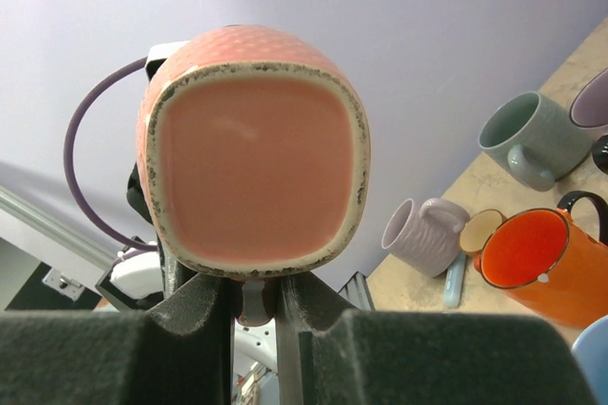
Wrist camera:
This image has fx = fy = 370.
A horizontal line sweeps down the photo from the top edge. Which of the blue mug at x=592, y=345 or the looped handle at x=572, y=196 does it touch first? Answer in JSON. -> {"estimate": "the looped handle"}
If y coordinates were measured upward from the bottom edge of the photo, which of the looped handle at x=572, y=196 or the blue mug at x=592, y=345 would have the larger y? Answer in JSON. -> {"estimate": "the looped handle"}
Would a block dropped immediately to the image-right of the salmon mug at x=254, y=137 crowd the space between the salmon mug at x=254, y=137 and the blue mug at x=592, y=345? Answer in JSON. -> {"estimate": "yes"}
If you cut the photo vertically between the salmon mug at x=254, y=137 and the blue mug at x=592, y=345, would the blue mug at x=592, y=345 be on the left-hand piece? Answer in JSON. -> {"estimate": "no"}
Moving straight from the camera at a steady speed, which of the salmon mug at x=254, y=137 or the blue mug at x=592, y=345 would be reached sooner? Answer in JSON. -> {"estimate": "the salmon mug"}
When rendering a z-buffer whose values increase with distance from the camera, which has the smaller value, the blue mug at x=592, y=345 or the salmon mug at x=254, y=137? Answer in JSON. -> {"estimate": "the salmon mug"}
